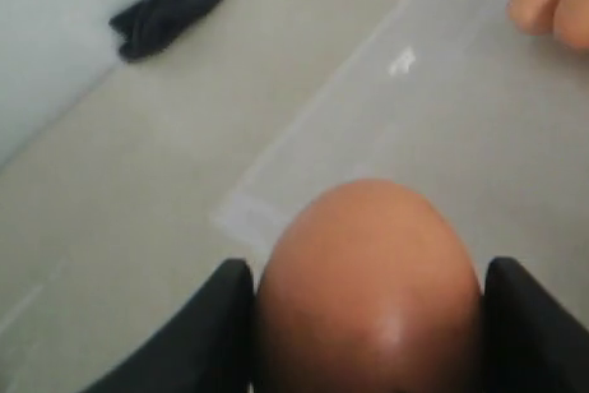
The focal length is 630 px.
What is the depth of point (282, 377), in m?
0.097
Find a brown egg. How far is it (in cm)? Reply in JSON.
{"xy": [367, 383], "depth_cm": 9.1}
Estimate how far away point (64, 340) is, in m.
0.492
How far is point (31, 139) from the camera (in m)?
0.898
